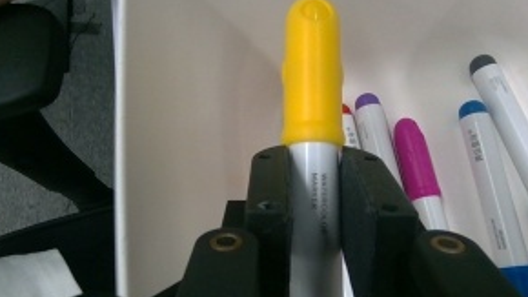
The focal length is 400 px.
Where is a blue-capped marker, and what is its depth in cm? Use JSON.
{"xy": [508, 250], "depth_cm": 18.8}
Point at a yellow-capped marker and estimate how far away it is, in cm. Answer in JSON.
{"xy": [310, 62], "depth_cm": 11.8}
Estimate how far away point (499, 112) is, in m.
0.212
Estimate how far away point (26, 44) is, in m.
0.276
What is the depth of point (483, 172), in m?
0.203
